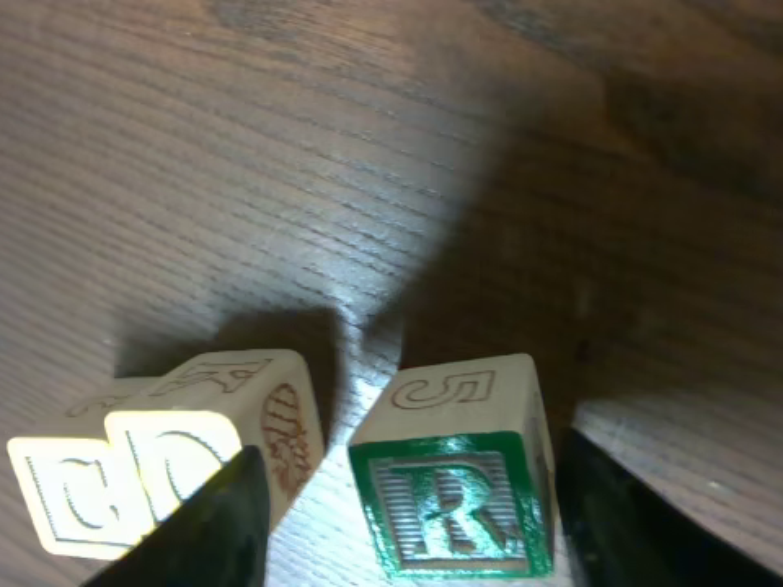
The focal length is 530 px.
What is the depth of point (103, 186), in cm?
12.5
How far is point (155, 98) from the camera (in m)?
0.115
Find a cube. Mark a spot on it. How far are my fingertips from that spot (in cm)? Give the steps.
Where the fingertips would meet: at (395, 485), depth ≈ 9.5 cm
Cube: at (232, 400), depth ≈ 9.9 cm
Ahead = object depth - fingertip depth = 9.9 - 9.5 = 0.4 cm
Right of the fingertips ≈ -3.1 cm
Down from the fingertips ≈ -1.4 cm
Total distance = sqrt(ahead^2 + right^2 + down^2) = sqrt(0.4^2 + (-3.1)^2 + (-1.4)^2) = 3.4 cm
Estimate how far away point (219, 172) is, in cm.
11.5
